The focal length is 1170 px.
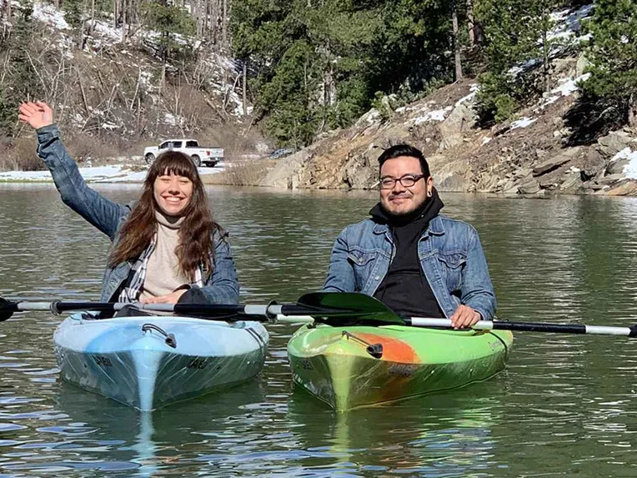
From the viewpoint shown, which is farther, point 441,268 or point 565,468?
point 441,268

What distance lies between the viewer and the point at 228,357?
27.2ft

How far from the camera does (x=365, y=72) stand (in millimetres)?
60681

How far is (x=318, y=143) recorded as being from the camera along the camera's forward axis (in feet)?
189

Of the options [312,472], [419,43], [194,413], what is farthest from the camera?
[419,43]

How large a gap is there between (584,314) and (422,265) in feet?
15.4

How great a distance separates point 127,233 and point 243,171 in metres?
50.1

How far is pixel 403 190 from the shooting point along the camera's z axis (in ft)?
26.7

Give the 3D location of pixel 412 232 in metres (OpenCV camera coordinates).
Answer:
(0.67, -0.05, 8.36)

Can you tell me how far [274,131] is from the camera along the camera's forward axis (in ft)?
212

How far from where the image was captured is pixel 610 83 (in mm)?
41845

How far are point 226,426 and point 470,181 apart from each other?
39.4 meters

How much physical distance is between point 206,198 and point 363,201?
2989 cm

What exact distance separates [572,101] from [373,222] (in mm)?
40186

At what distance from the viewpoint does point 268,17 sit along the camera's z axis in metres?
65.1

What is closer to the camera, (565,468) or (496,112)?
(565,468)

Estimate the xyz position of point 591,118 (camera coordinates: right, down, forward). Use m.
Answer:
(10.58, -4.65, 45.38)

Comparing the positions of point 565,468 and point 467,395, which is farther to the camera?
point 467,395

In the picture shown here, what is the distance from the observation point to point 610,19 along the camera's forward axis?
42.9 metres

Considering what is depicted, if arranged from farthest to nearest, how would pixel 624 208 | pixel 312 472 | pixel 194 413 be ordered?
1. pixel 624 208
2. pixel 194 413
3. pixel 312 472

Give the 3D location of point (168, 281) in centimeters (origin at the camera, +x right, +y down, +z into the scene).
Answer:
(-109, 31, 850)

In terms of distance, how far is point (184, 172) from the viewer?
322 inches

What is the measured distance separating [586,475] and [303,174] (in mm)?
49235
